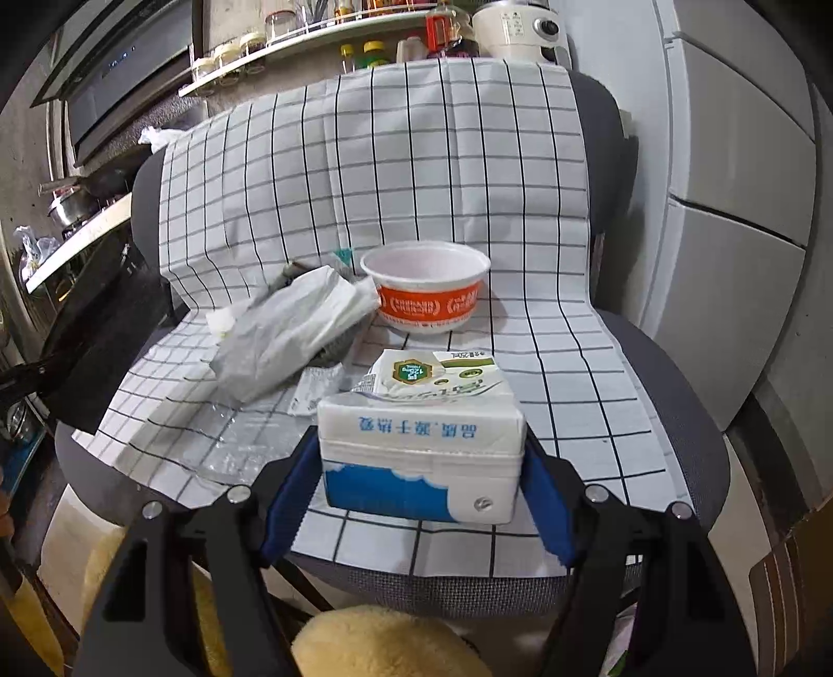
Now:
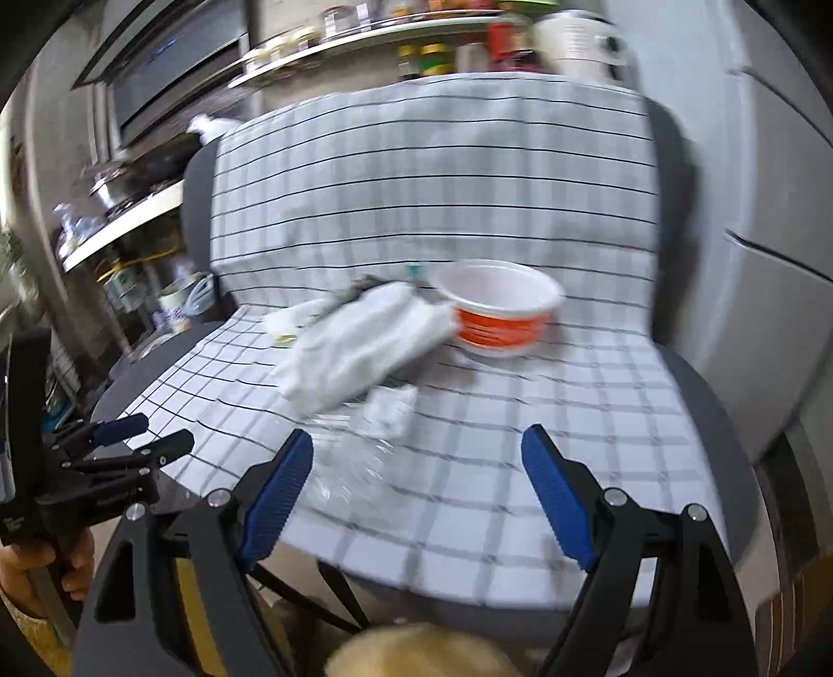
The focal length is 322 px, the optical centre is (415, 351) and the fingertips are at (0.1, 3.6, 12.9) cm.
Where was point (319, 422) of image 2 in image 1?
[255, 406]
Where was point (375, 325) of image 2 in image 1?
[301, 308]
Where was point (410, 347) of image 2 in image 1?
[332, 325]
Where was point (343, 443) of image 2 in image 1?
[274, 424]
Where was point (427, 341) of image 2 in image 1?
[348, 317]
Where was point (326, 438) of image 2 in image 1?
[259, 421]
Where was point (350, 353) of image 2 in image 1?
[278, 338]
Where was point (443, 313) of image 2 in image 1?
[365, 290]
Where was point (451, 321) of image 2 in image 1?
[372, 297]
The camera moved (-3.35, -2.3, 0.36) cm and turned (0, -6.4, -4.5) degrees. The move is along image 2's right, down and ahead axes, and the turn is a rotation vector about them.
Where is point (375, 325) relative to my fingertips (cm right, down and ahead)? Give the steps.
Same point in image 1: (301, 308)
Lens distortion: too large to triangulate
Depth by eye ≈ 28.2 cm
Right of the camera = (x - centre x) × depth / focal length = (375 - 415) × 28.2 / 322 = -3.5 cm
Down from the camera = (y - centre y) × depth / focal length = (325 - 351) × 28.2 / 322 = -2.3 cm
Offset = (right, down, depth) - fingertips = (-3.5, -2.3, 28.2) - (0.1, 3.6, 12.9) = (-3.6, -5.9, 15.3) cm
Would the fingertips close on that exact spot? no
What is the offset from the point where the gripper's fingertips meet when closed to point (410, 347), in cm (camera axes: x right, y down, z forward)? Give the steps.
Same point in image 1: (332, 325)
Lens distortion: small
With the camera's turn undone = (332, 325) rotated by (0, 6.4, 4.5) degrees = (372, 321)
Parallax in x = 372 - 410 = -38 px
Pixels from centre = 372 - 415 = -43 px
Depth = (focal length × move right - pixels from centre × move ahead) / parallax = (322 × (-3.35) - (-43) × 0.36) / (-38) = (-1078.7 - (-15.48)) / (-38) = -1063.22 / (-38) = 28.0 cm
Right of the camera = (x - centre x) × depth / focal length = (410 - 415) × 28.0 / 322 = -0.4 cm
Down from the camera = (y - centre y) × depth / focal length = (347 - 351) × 28.0 / 322 = -0.3 cm
Offset = (right, down, depth) - fingertips = (-0.4, -0.3, 28.0) - (0.1, 3.6, 12.9) = (-0.5, -3.9, 15.1) cm
Would the fingertips close on that exact spot? no
